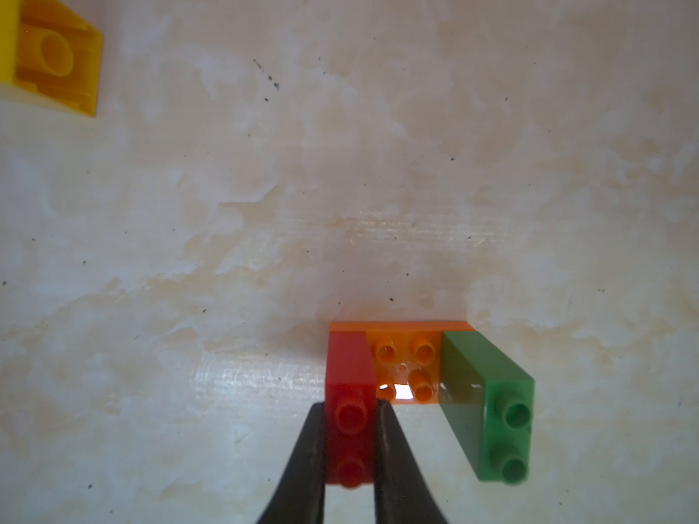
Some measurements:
If an outpainting tool extended the scene outward past the green plastic brick at (486, 399), away from the joined block at (349, 379), which border would grow, right or left?
Answer:
right
Between saying the green plastic brick at (486, 399) is on the photo's right and saying it is on the photo's left, which is accurate, the first or the second?
Answer:
the first
